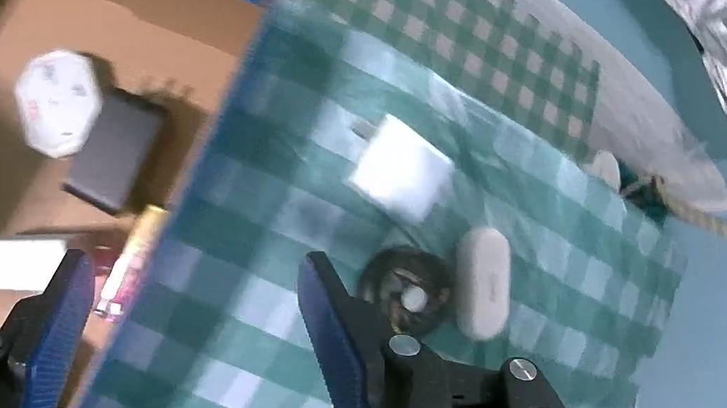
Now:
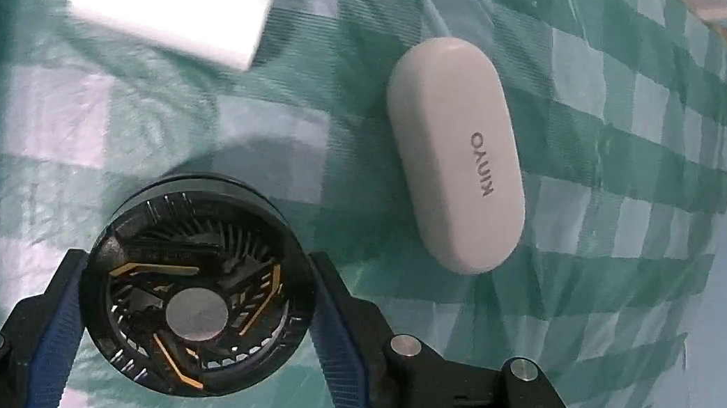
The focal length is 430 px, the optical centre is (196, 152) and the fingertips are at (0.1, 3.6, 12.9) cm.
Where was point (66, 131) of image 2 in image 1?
[313, 231]
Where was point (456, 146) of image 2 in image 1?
[482, 277]
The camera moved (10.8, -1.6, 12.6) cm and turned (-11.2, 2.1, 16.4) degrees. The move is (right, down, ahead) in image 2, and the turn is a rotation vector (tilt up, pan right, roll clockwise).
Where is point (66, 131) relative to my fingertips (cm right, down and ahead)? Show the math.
Match in image 1: (313, 231)
Lens distortion: small
Corrected for the turn = (313, 231) rotated by (11.2, -2.1, -16.4) degrees = (301, 114)
Disparity in x = 301 - 66 = 235 px
Pixels from centre = 301 - 196 = 105 px
Depth = (focal length * move right - pixels from centre * move ahead) / disparity = (430 * 10.8 - 105 * 12.6) / 235 = (4644 - 1323) / 235 = 3321 / 235 = 14.1 cm
Right of the camera = (x - centre x) * depth / focal length = (66 - 196) * 14.1 / 430 = -4.3 cm
Down from the camera = (y - centre y) * depth / focal length = (131 - 152) * 14.1 / 430 = -0.7 cm
Offset = (right, down, depth) - fingertips = (-4.3, -0.7, 14.1) - (0.1, 3.6, 12.9) = (-4.4, -4.3, 1.2) cm
Is that point where the fingertips would close? no
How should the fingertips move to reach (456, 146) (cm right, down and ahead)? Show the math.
Match in image 1: (482, 277)
Lens distortion: too large to triangulate
Depth ~ 10.4 cm
Right of the camera ~ 7.3 cm
Down from the camera ~ -0.2 cm
Offset = (right, down, depth) - fingertips = (7.3, -0.2, 10.4) - (0.1, 3.6, 12.9) = (7.2, -3.8, -2.5) cm
Is that point where the fingertips would close? no
